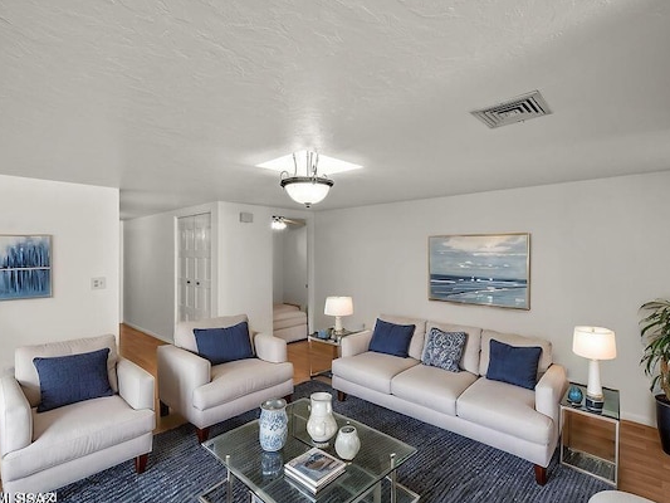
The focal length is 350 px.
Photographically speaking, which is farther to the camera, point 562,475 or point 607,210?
point 607,210

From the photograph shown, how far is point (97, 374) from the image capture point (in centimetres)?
264

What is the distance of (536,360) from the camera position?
287cm

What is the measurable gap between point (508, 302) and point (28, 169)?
480 cm

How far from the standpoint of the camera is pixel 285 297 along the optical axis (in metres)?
7.63

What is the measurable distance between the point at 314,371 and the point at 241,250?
2067mm

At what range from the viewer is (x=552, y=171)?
10.1 ft

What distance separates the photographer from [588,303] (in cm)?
338

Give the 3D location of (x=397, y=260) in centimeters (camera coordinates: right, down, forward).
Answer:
(90, 14, 496)

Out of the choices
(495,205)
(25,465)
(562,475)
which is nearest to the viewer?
(25,465)

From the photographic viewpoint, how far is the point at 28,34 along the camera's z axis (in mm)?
1210

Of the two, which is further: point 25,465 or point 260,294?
point 260,294

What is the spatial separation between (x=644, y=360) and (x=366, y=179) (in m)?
2.96

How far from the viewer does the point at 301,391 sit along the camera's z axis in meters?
3.88

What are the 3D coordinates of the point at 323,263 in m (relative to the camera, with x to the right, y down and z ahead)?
(-0.18, 0.21, 6.02)

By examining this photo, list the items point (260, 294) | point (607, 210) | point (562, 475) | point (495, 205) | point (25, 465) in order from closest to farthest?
point (25, 465) → point (562, 475) → point (607, 210) → point (495, 205) → point (260, 294)

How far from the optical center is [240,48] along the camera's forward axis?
1281 millimetres

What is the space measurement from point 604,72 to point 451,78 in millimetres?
607

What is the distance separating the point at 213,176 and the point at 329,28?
8.19ft

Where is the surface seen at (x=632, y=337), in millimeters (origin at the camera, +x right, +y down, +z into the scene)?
(2756, 798, 3161)

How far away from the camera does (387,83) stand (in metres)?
1.52

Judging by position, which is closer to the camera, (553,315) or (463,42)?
(463,42)

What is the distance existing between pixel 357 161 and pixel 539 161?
1.46 metres
